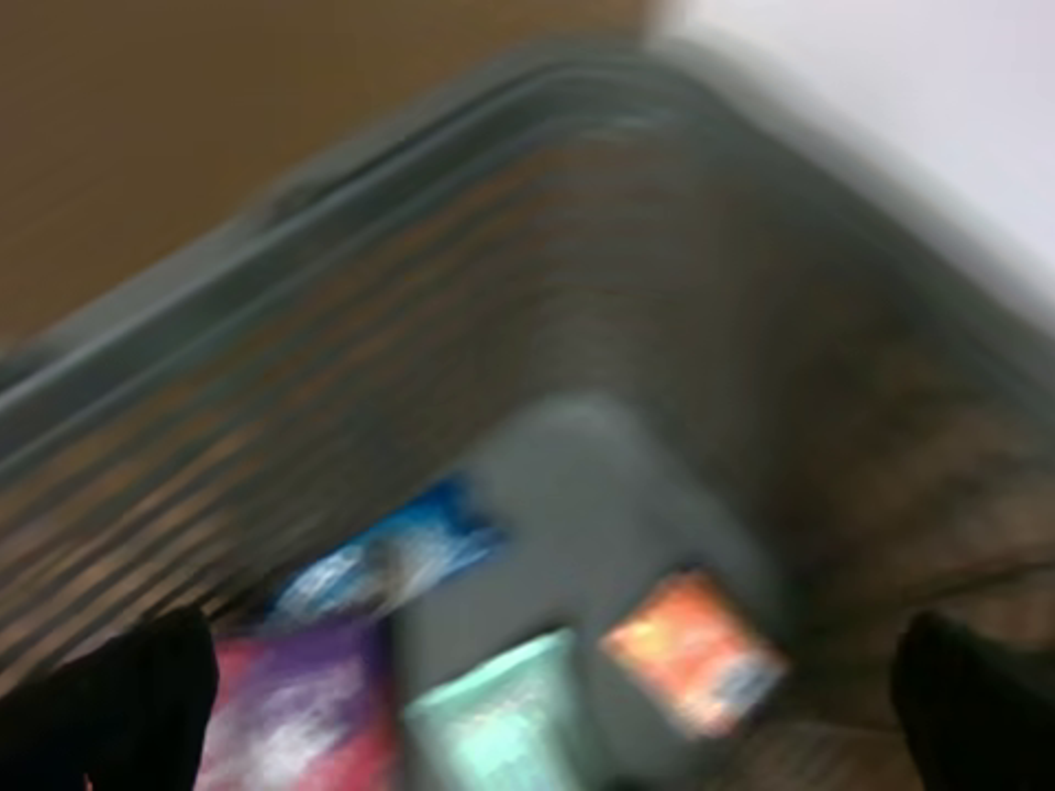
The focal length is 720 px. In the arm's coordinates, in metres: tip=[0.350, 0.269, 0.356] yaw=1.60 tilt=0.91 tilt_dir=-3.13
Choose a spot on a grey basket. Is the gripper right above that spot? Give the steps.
Grey basket: at (568, 240)
Spot straight below the gripper: (535, 721)
Error right in the picture ≈ 0.011 m
Error up in the picture ≈ 0.197 m
Picture right, in the arm's axes = (cos(yaw), sin(yaw)) = (cos(1.60), sin(1.60)) = (-0.029, 1.000)
Picture up, in the arm's axes = (-sin(yaw), cos(yaw)) = (-1.000, -0.029)
Move = error right × picture right + error up × picture up = 0.011 × (-0.029, 1.000) + 0.197 × (-1.000, -0.029) = (-0.197, 0.005) m
Goal = tip + move = (0.350, 0.269) + (-0.197, 0.005) = (0.153, 0.274) m
Distance to move = √((-0.197)² + 0.005²) = 0.197 m
Lined up (within 0.02 m)? 0.197 ≥ 0.02, so no
